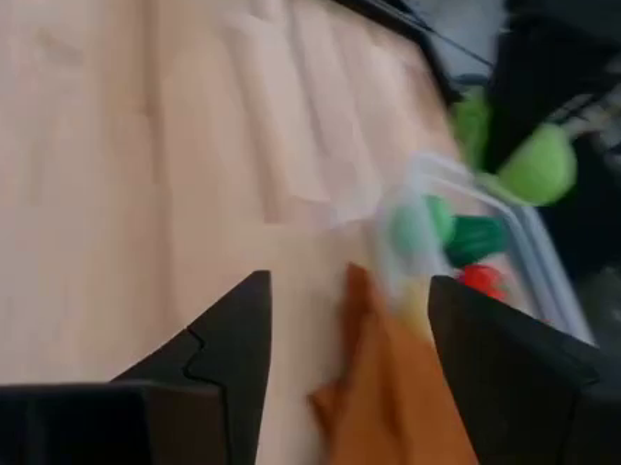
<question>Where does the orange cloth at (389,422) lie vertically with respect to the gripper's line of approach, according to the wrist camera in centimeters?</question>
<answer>Down: 13.5 cm.</answer>
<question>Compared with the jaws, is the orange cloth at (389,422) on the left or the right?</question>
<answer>Right.</answer>
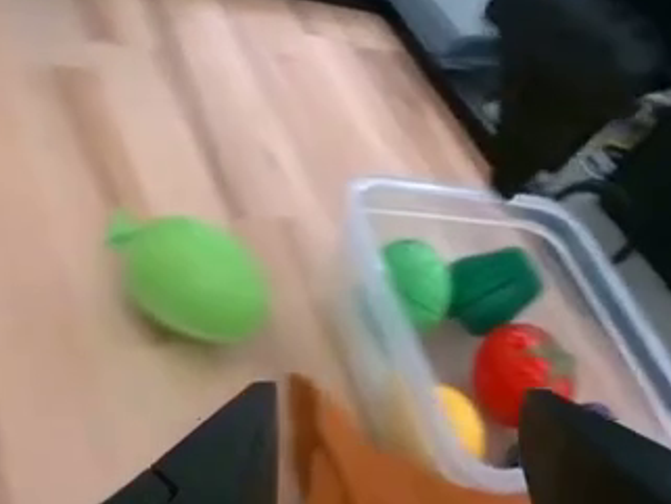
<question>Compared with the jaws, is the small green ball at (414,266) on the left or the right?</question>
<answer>Right.</answer>
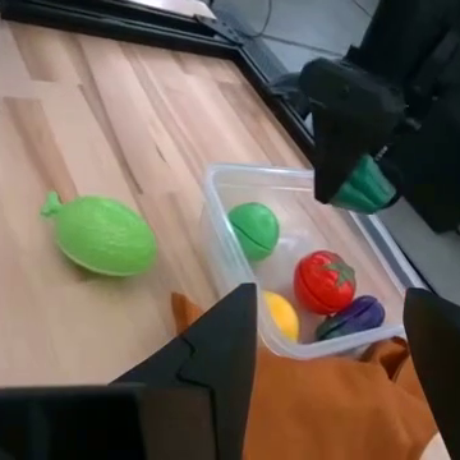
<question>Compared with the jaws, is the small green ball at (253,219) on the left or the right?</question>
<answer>Left.</answer>
